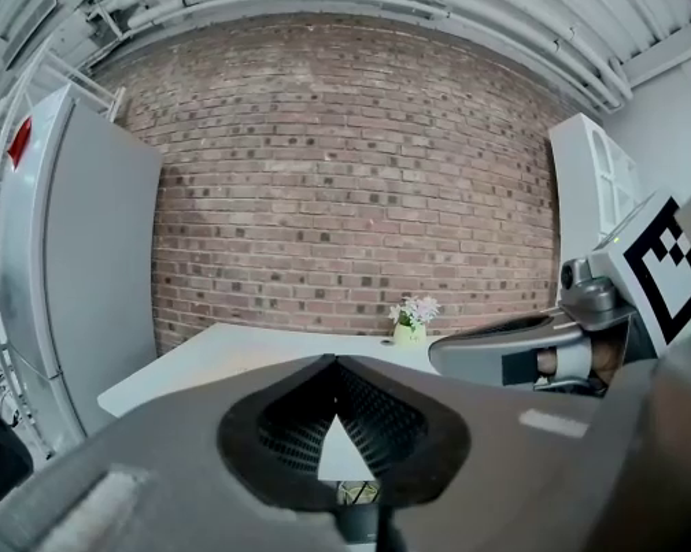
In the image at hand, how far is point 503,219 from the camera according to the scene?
0.88m

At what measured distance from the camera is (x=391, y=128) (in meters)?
0.78

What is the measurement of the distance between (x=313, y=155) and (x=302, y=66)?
1.719ft

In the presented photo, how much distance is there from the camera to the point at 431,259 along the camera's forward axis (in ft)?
2.86

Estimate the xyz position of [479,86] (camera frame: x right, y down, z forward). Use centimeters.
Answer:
(79.4, -104.6, 78.6)

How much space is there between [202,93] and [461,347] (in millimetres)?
1360

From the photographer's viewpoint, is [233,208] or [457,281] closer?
[233,208]

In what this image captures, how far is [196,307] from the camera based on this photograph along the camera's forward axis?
80.3cm

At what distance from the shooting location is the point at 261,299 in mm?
825

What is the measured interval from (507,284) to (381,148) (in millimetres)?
912

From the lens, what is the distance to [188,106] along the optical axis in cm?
66.4

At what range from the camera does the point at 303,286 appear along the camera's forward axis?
32.89 inches

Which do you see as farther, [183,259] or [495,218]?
[495,218]

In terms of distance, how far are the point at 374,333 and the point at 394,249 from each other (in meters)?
0.37

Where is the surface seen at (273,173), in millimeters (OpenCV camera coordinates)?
(-298, -429, 764)

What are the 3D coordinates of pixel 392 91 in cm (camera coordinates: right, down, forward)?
(24.6, -87.6, 75.7)

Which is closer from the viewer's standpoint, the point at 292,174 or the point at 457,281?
the point at 292,174

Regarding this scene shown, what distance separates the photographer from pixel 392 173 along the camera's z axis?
0.81m

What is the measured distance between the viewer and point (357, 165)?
0.79 m

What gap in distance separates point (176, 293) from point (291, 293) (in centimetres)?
56.1

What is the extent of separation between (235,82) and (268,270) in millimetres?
964
